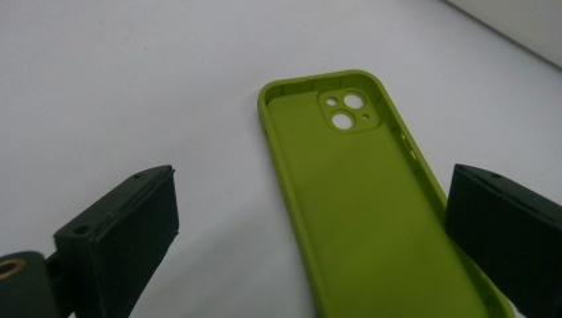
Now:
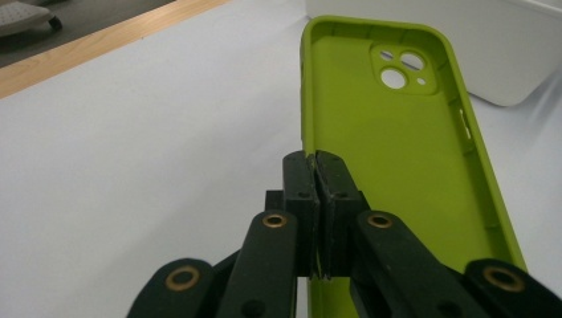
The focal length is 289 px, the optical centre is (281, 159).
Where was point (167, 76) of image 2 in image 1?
[180, 21]
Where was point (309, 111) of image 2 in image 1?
moved
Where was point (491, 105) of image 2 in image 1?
out of view
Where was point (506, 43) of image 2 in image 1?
out of view
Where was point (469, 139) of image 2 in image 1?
moved
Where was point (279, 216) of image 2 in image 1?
on the gripper
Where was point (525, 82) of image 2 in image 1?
out of view
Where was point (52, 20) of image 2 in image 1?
out of view
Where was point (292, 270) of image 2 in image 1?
on the gripper
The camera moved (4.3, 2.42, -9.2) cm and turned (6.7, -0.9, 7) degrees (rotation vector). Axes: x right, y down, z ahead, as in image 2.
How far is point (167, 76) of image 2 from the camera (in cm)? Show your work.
Same point in image 1: (180, 21)
Lens distortion: small
With the camera's turn undone = (180, 21) rotated by (-6.7, 0.9, -7) degrees = (176, 73)
Disparity in x = 176 − 167 = 9 px, too small to triangulate
Depth by eye ≈ 30.7 cm
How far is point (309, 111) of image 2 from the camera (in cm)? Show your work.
Same point in image 1: it moved, so can't triangulate
Depth by eye ≈ 10.4 cm
